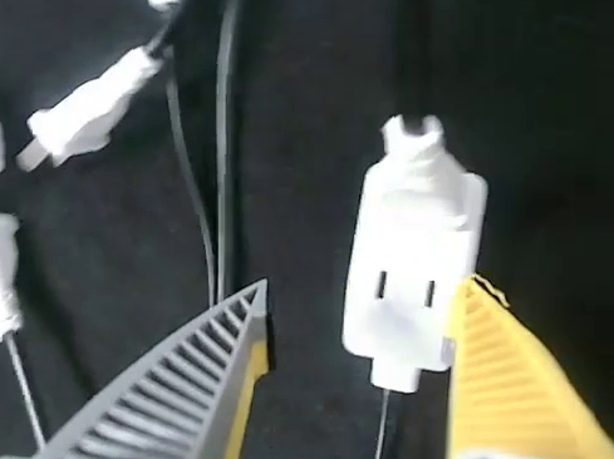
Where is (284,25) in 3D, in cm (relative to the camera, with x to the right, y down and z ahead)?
(-0.7, -6.2, 17.1)

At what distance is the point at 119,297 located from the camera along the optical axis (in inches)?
7.02

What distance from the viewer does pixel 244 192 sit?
0.171 metres

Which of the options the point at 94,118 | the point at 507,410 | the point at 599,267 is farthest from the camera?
the point at 94,118

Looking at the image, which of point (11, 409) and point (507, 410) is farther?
point (11, 409)

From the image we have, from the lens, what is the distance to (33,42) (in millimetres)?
189

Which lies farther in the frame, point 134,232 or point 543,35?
point 134,232

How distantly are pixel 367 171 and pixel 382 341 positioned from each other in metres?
0.048

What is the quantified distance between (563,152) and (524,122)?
0.043 feet

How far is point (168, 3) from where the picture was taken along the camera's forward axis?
0.575 feet

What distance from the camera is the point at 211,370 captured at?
9.9 centimetres

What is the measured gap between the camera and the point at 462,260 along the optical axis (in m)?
0.150

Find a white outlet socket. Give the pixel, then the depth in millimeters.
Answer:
(411,253), 152 millimeters

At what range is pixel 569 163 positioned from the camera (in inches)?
6.07

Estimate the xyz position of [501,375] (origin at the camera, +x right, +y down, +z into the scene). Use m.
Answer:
(0.033, 0.025, 0.099)

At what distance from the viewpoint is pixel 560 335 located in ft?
0.505

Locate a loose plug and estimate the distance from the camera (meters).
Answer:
(88,116), 0.172 meters

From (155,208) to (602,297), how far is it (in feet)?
0.424
